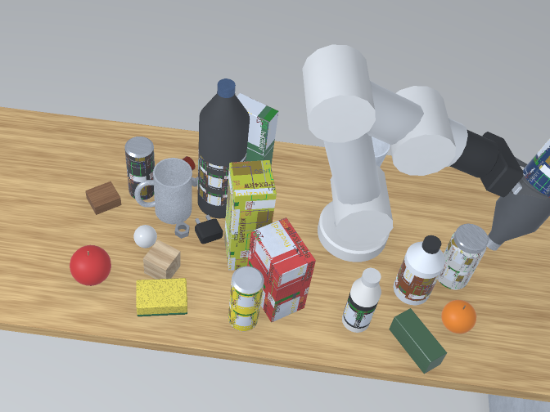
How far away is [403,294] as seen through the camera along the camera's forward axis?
1.383 meters

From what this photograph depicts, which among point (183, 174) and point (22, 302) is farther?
point (183, 174)

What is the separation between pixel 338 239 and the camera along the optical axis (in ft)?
4.688

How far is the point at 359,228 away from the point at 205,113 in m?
0.343

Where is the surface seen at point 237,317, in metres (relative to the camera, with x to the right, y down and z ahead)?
(-0.063, 0.190, 1.293)

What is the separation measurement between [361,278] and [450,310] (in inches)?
7.61

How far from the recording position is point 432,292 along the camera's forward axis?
1.418 meters

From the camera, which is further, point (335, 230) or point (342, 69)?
point (335, 230)

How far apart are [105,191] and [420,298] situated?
24.51 inches

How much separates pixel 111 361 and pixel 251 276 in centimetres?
102.4

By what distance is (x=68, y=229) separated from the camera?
4.682 ft

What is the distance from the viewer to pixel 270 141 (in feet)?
4.736

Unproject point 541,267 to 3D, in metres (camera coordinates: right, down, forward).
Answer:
(0.507, 0.118, 1.476)

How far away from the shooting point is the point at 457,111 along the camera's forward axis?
2.867 metres

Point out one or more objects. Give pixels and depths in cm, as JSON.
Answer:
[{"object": "box", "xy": [247, 207], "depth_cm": 125.9}, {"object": "can", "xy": [140, 165], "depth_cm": 139.9}, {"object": "bottle", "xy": [362, 301], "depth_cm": 127.0}]

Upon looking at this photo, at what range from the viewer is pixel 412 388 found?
2.159 meters

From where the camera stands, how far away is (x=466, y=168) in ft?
4.304
